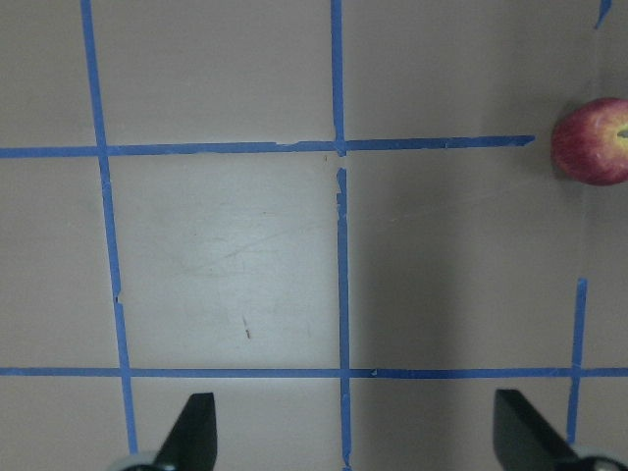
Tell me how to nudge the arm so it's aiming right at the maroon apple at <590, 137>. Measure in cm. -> 22.0 centimetres to the right and 11.8 centimetres up in the gripper's frame.
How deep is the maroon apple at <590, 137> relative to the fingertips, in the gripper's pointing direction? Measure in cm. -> It's 23.8 centimetres.
